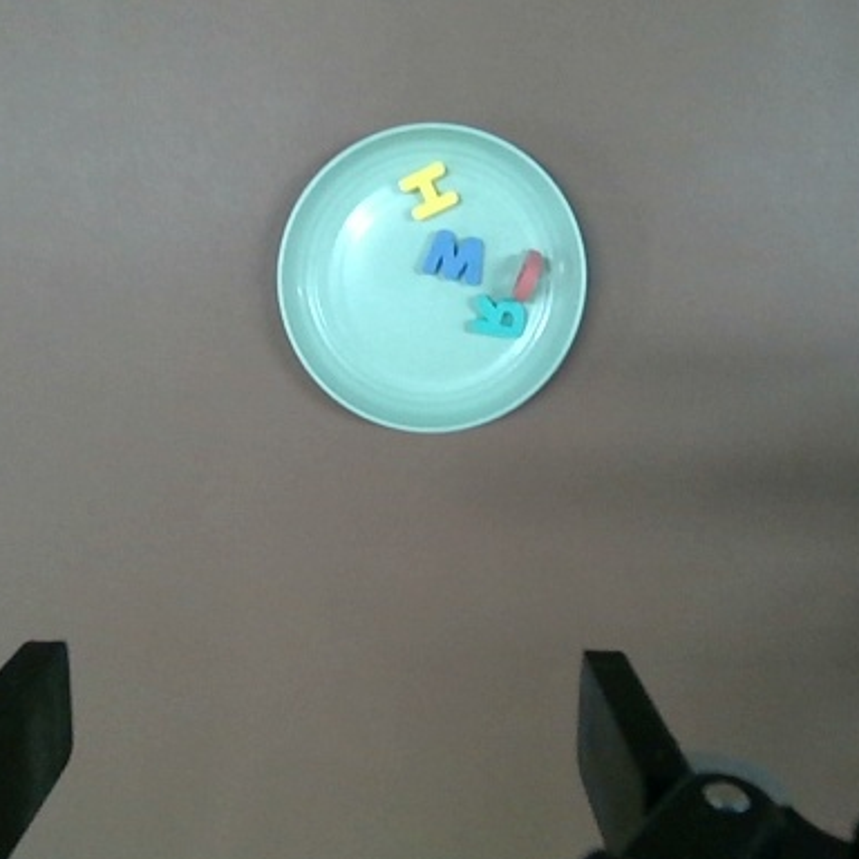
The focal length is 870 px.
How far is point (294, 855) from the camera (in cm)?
65.1
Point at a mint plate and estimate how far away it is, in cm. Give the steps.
Position in the image: (354, 323)
Edges: (276, 278), (587, 278)
Size in pixels = 587 - 276 = 311 px
True size ≈ 20.2 cm
Distance from the camera = focal length × true size / size in pixels = 870 × 20.2 / 311 = 56.5 cm
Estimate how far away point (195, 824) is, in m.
0.650
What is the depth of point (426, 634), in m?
0.623
